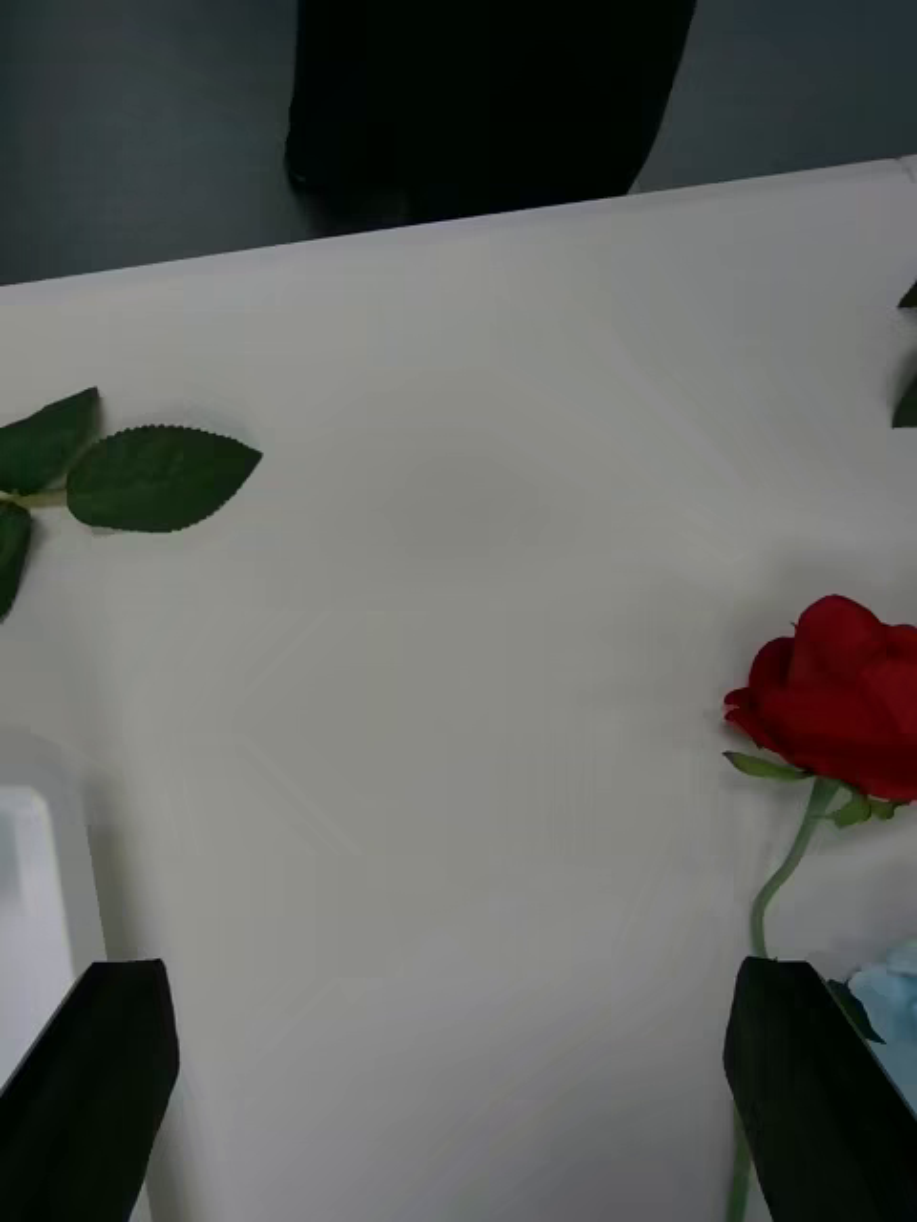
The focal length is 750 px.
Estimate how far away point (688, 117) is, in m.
1.310
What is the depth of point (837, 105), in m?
1.358
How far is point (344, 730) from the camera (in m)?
0.297
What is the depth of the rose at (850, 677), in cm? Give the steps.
Real span ≈ 6.1 cm
Edges: (811, 771), (875, 618)
Span in the image = √((875 - 811)² + (771 - 618)²) = 166 px
Depth = focal length · real span / span in the image = 750 · 6.1 / 166 = 27.6 cm
